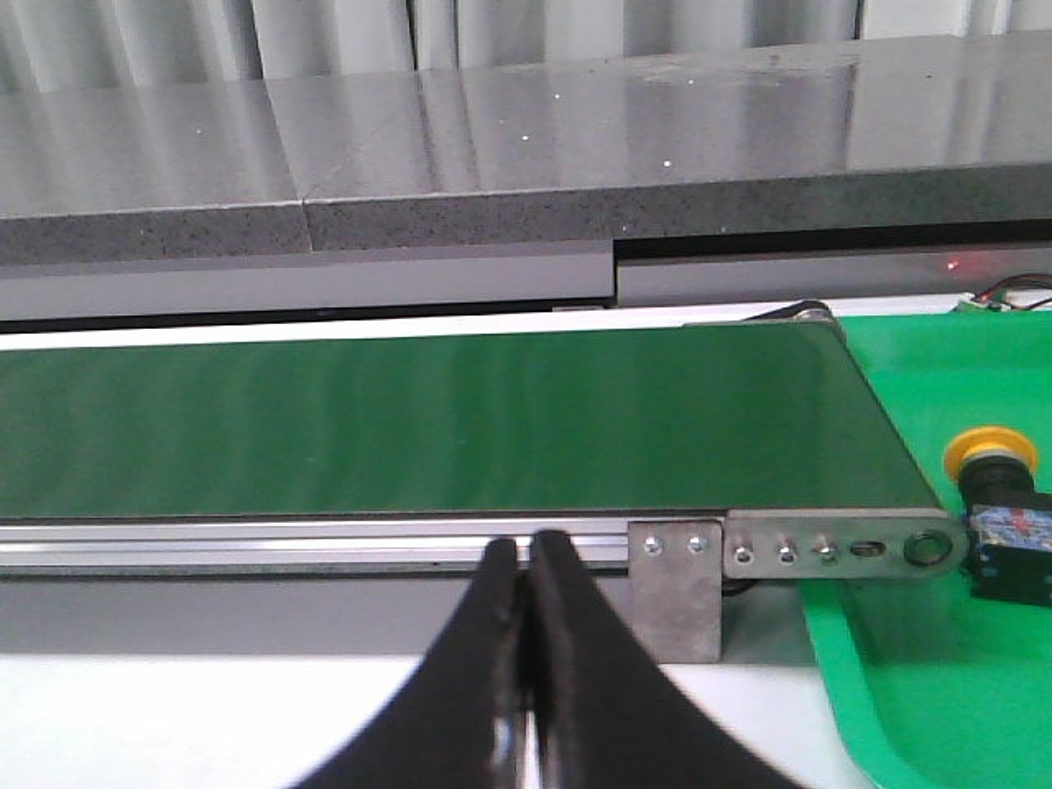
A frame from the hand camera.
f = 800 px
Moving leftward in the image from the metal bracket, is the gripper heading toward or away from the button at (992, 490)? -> away from
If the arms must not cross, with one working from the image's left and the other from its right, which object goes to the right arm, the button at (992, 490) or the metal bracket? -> the button
